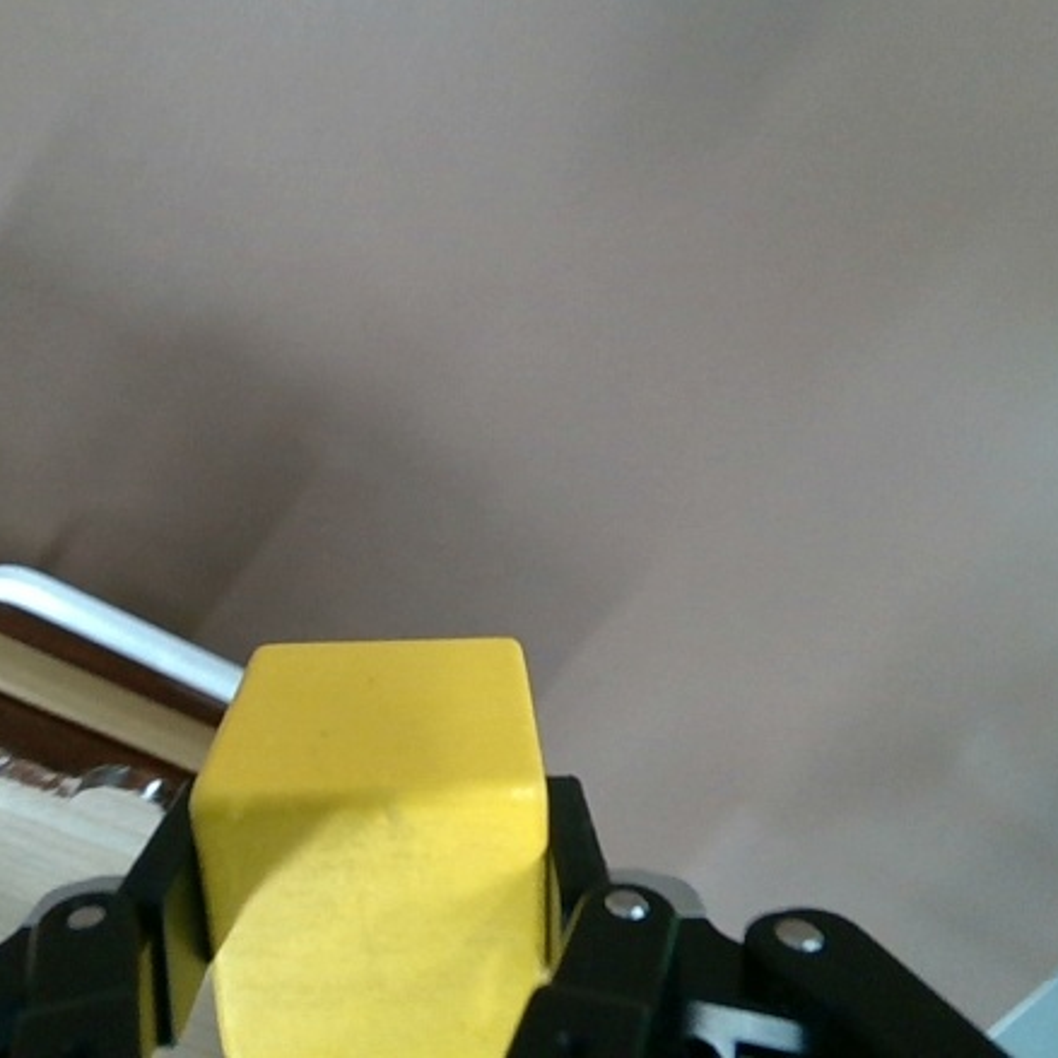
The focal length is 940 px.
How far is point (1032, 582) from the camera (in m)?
0.534
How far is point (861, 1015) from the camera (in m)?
0.093
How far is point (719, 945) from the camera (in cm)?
11.4
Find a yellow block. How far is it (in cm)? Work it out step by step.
Pixel: (369, 803)
Endpoints: (198, 848), (545, 848)
Span in pixels = 545 - 198 = 347 px
Real span: about 4.6 cm
Distance from the camera = focal length * real span / span in pixels = 940 * 4.6 / 347 = 12.5 cm
